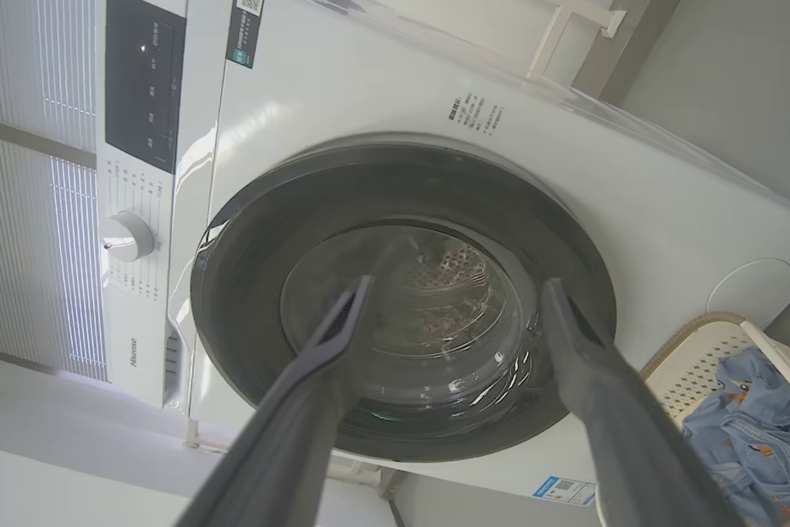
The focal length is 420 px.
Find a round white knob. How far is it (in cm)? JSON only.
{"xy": [126, 237], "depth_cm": 45.3}
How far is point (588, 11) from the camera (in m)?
1.134
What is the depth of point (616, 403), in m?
0.072
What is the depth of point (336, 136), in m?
0.403
